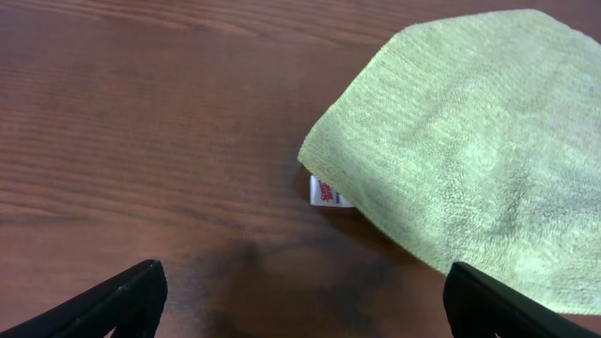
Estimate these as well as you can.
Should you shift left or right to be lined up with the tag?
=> Right
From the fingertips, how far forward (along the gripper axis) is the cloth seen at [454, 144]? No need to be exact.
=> 13 centimetres
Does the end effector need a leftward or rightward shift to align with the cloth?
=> Right
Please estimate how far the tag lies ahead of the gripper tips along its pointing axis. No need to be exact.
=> 10 centimetres
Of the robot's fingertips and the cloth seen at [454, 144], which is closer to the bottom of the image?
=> The robot's fingertips
